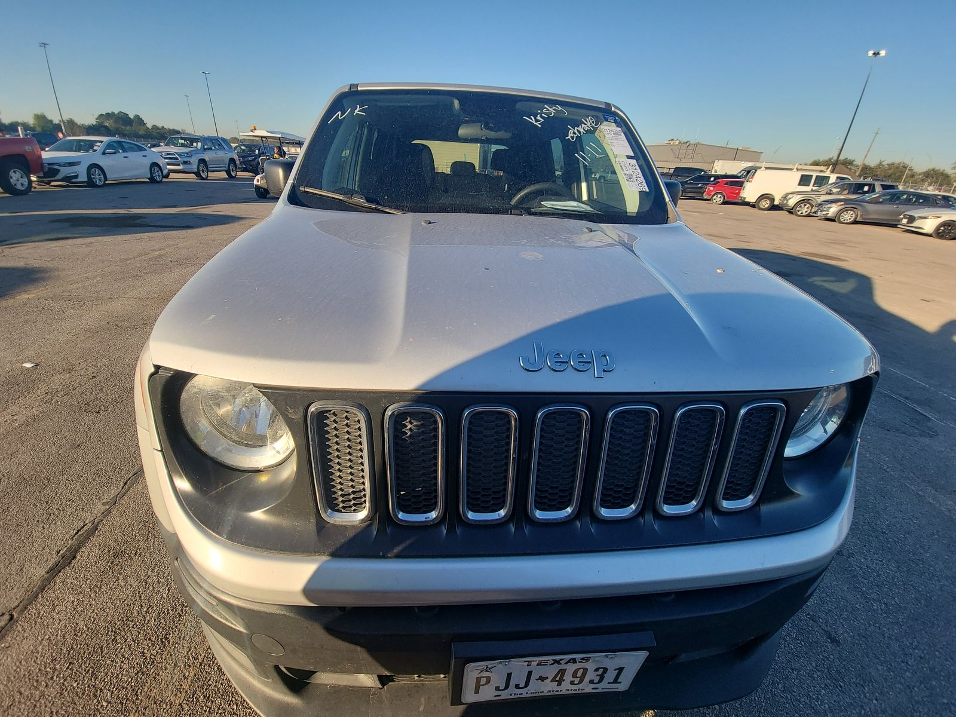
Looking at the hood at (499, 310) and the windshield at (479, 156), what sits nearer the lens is the hood.
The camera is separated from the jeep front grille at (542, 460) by 1020 millimeters.
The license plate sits 1039 millimeters from the camera.
